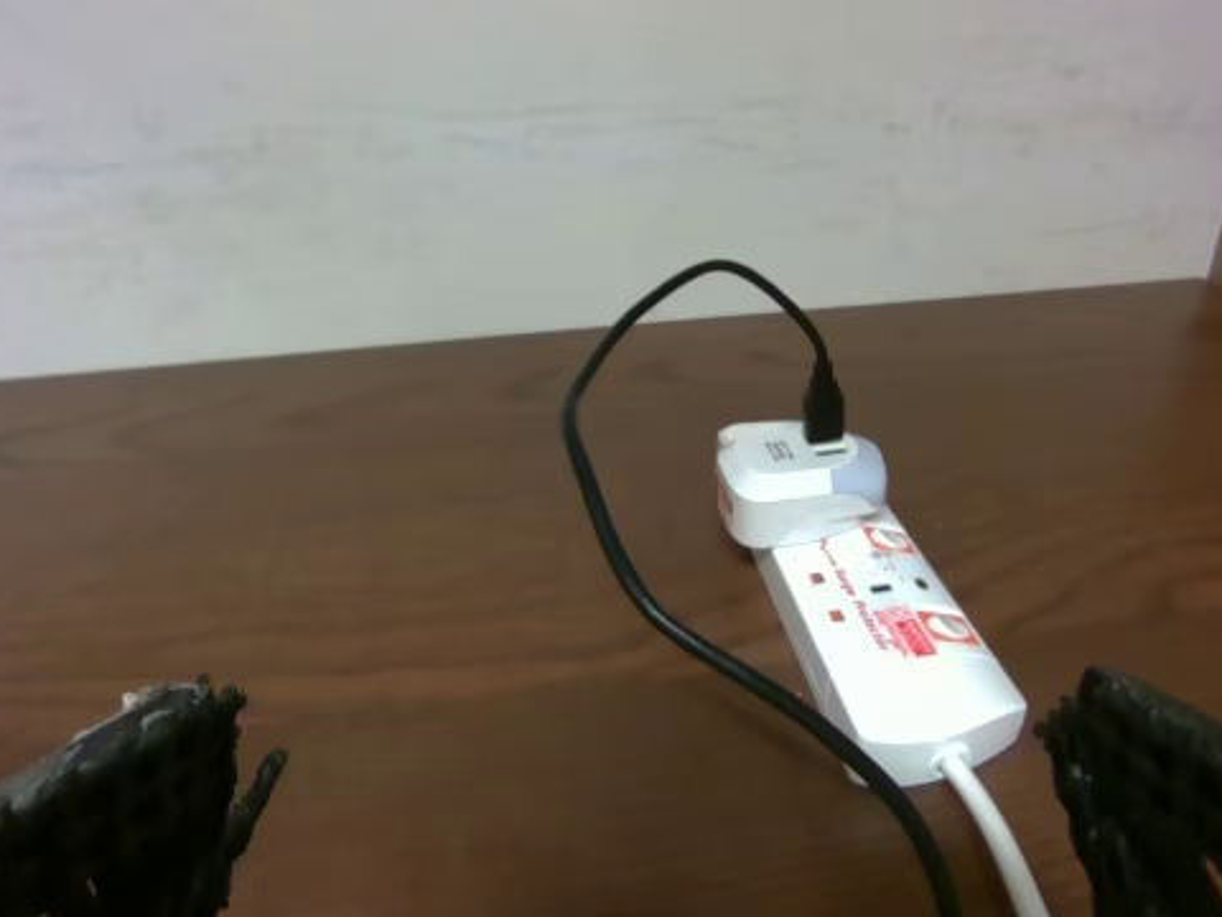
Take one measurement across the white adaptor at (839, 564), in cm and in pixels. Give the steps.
True size ~ 15.3 cm
Endpoints: (757, 422), (950, 755)
Size in the image = sqrt((950 - 757)**2 + (755 - 422)**2) = 385 px
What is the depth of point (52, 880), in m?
0.07
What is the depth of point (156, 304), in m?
0.58
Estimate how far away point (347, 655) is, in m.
0.34
